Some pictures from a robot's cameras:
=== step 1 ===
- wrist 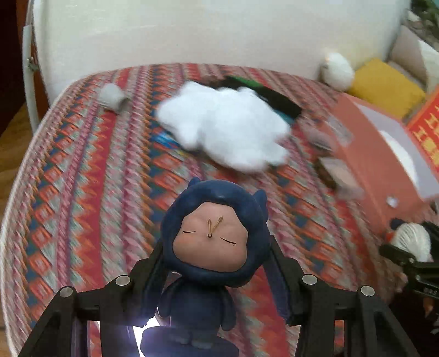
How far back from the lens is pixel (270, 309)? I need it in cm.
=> Approx. 15.2 cm
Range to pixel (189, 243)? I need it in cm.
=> Approx. 8.4 cm
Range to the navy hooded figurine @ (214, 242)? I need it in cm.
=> Approx. 8.3 cm
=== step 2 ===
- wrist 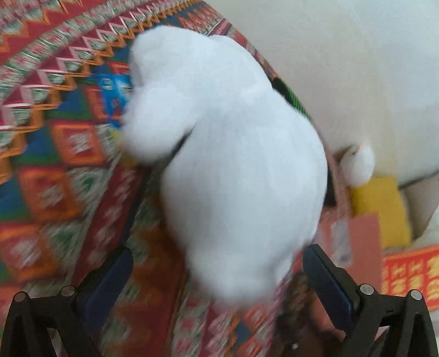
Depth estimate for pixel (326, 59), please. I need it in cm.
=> Approx. 37.3 cm
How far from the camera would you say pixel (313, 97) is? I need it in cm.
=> Approx. 51.1 cm
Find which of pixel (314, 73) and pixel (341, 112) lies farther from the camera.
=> Pixel (341, 112)
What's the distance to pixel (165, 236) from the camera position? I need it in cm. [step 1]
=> Approx. 9.1 cm
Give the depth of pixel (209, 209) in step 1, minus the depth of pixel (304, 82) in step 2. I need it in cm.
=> -38.3 cm
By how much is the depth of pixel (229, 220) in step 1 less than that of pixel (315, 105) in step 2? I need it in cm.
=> 44.4 cm
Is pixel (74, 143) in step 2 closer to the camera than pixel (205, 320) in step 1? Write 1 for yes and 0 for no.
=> 0
